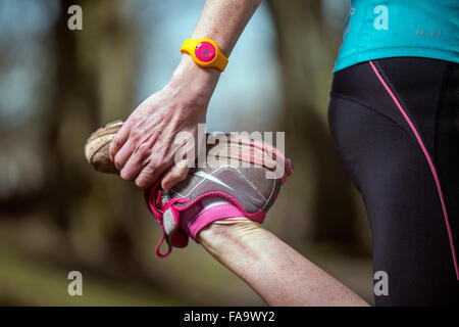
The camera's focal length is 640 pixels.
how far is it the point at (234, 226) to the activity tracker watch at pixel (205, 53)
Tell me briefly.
Best guess: 220 mm.
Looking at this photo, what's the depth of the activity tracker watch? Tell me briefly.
Somewhere near 804 mm.
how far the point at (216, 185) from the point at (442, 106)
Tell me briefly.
roughly 294 mm
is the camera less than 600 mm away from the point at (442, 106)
no
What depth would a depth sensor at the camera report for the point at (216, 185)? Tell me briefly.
Roughly 827 mm.
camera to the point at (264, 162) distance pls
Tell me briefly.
It's roughly 856 mm from the lens.
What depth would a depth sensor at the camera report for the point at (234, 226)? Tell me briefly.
Roughly 803 mm from the viewpoint.
